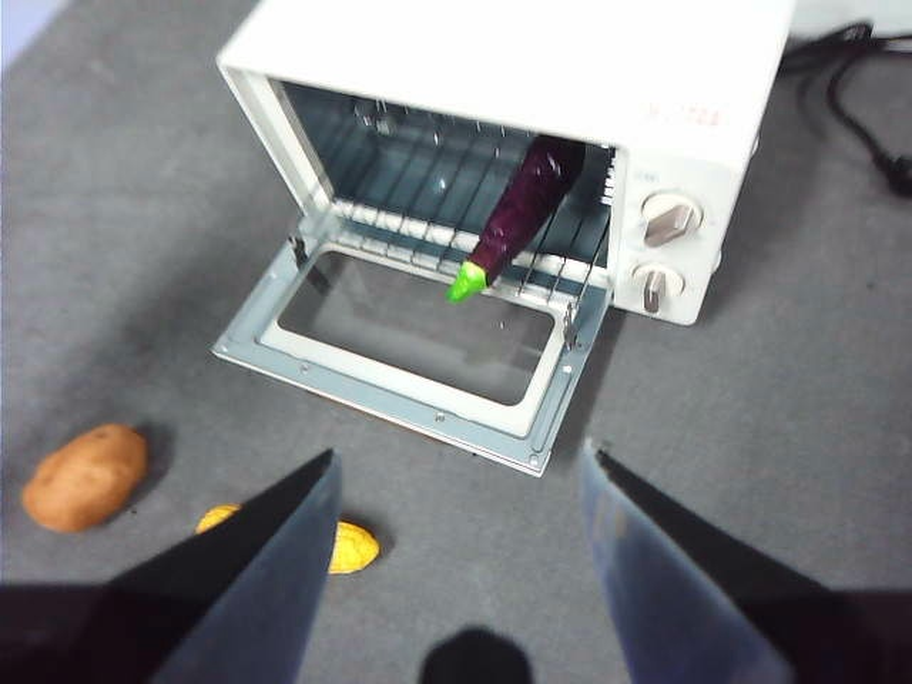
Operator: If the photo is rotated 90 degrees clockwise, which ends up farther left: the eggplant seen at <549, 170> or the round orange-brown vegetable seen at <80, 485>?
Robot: The round orange-brown vegetable.
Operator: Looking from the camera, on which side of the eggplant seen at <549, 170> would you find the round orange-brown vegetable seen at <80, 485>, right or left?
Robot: Left.
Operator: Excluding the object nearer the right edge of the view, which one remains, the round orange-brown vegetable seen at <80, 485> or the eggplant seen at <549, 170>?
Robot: The round orange-brown vegetable.
